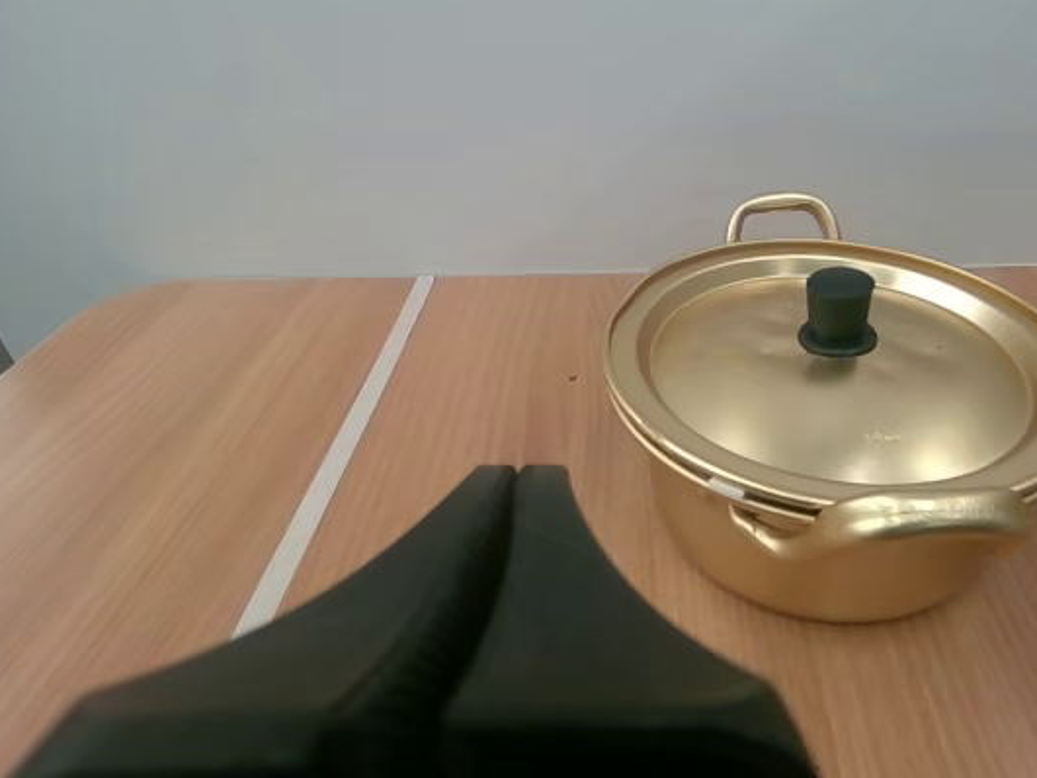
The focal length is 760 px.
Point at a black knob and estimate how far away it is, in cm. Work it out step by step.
Pixel: (836, 329)
Opposite edges: (837, 268), (837, 356)
Apparent size = 356 − 268 = 88 px
Actual size ≈ 3.2 cm
Depth = focal length × actual size / apparent size = 760 × 3.2 / 88 = 27.6 cm
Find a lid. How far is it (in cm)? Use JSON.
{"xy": [807, 376], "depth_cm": 25.9}
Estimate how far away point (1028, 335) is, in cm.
28.0
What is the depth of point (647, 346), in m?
0.293
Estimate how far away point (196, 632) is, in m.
0.268
